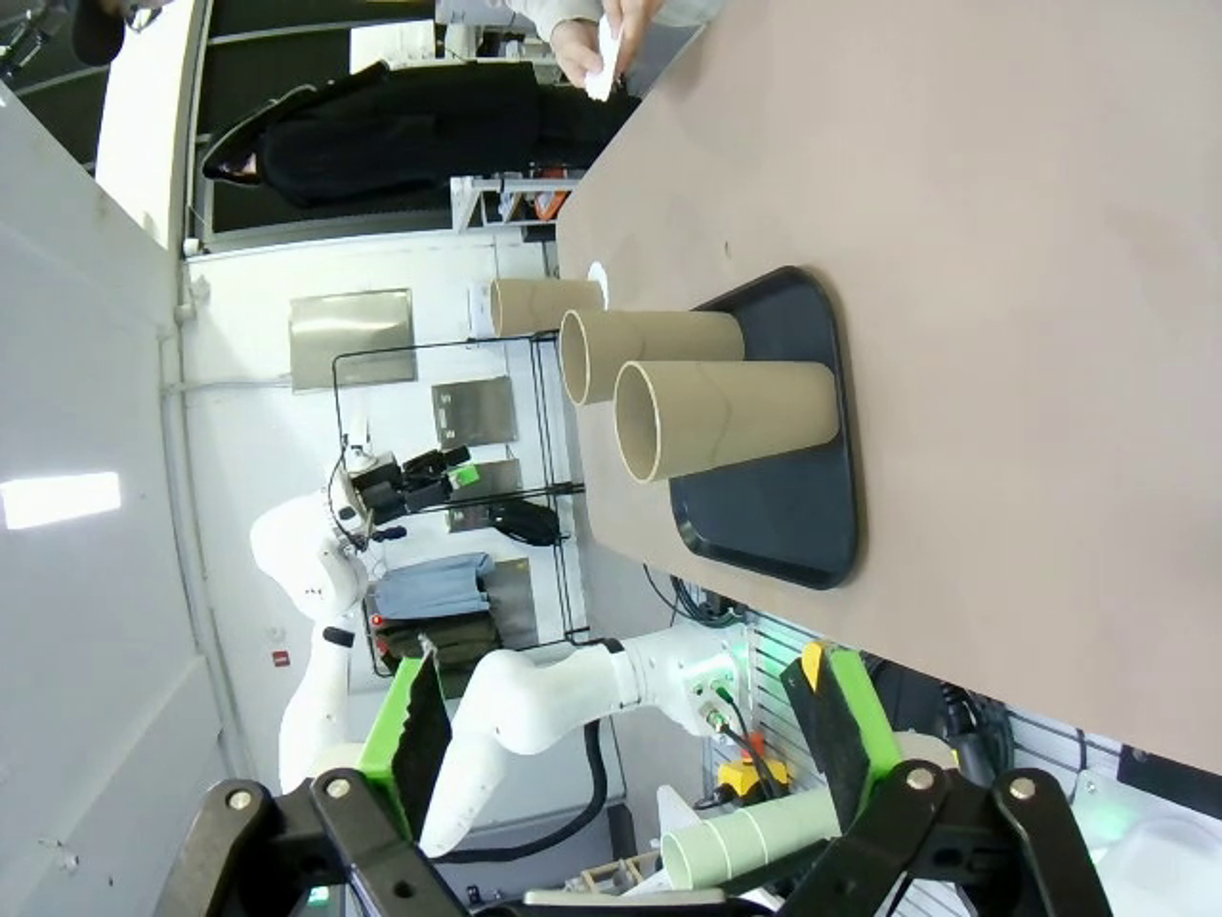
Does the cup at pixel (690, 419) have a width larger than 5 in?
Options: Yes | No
No

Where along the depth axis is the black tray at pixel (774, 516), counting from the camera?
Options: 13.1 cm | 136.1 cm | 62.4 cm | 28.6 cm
62.4 cm

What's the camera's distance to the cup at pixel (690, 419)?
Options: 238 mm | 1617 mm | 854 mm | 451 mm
451 mm

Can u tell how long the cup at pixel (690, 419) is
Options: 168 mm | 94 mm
168 mm

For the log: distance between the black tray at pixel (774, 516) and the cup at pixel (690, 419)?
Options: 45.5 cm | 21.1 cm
21.1 cm

